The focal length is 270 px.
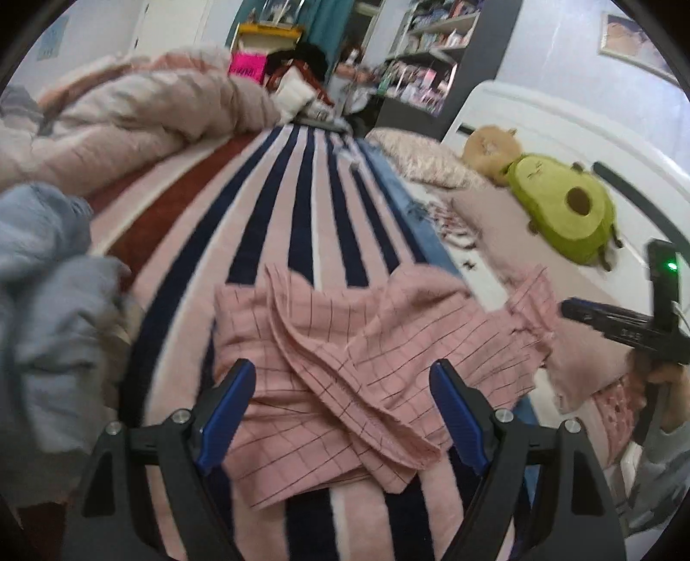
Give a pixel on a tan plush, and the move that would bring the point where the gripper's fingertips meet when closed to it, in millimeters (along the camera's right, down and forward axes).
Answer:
(492, 145), offset (610, -625, 702)

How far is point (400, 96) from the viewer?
3.706ft

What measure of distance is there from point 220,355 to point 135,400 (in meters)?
0.09

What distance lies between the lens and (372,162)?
83.9cm

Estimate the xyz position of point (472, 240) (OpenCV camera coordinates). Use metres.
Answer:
(0.304, -0.117, 0.559)

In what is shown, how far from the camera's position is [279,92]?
1414 mm

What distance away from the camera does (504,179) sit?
69.2 cm

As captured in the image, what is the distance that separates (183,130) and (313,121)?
4.474 ft

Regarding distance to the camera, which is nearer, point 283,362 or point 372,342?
point 283,362

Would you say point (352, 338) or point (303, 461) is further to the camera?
point (352, 338)

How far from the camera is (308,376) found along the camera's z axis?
16.2 centimetres

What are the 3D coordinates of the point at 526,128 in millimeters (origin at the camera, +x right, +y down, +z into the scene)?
(762, -669, 739)

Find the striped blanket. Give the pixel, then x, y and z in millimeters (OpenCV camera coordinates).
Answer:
[302,194], at (-79, -188, 495)

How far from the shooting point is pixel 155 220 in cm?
30.5

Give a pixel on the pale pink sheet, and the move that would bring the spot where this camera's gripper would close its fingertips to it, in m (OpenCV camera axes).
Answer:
[487,225], offset (0.343, -0.188, 0.414)

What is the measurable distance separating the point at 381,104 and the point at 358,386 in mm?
1474

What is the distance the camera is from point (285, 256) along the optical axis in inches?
13.07

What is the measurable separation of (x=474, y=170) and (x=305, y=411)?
3.493 feet

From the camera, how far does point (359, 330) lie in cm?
21.0

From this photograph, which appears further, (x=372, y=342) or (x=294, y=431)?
(x=372, y=342)
